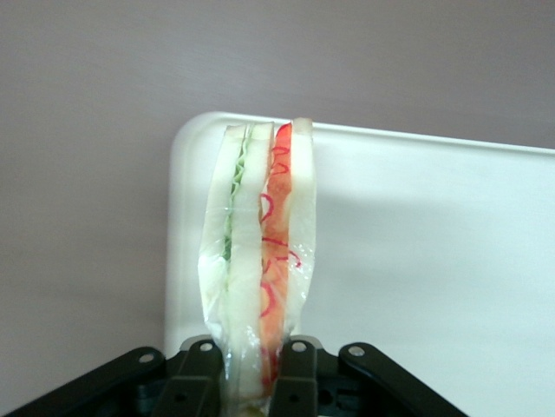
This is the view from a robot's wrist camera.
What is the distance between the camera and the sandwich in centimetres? 12.4cm
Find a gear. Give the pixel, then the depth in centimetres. No gear in view
